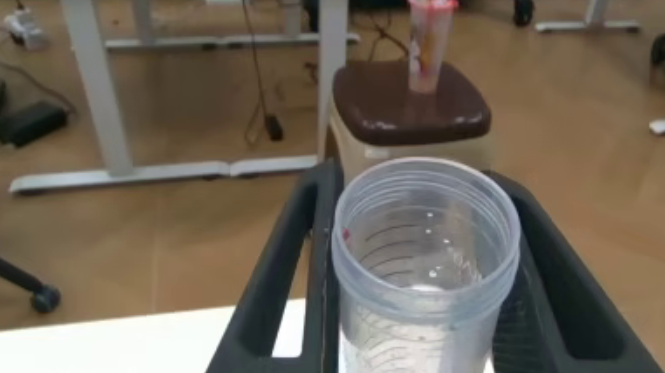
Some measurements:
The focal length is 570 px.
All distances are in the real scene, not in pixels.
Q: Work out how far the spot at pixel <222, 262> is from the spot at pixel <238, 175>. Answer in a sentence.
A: The spot at pixel <222, 262> and the spot at pixel <238, 175> sit about 34.5 cm from each other.
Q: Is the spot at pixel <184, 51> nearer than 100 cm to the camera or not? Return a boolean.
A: False
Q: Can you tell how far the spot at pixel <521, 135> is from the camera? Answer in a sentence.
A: From the viewpoint of this photo, the spot at pixel <521, 135> is 190.4 cm away.
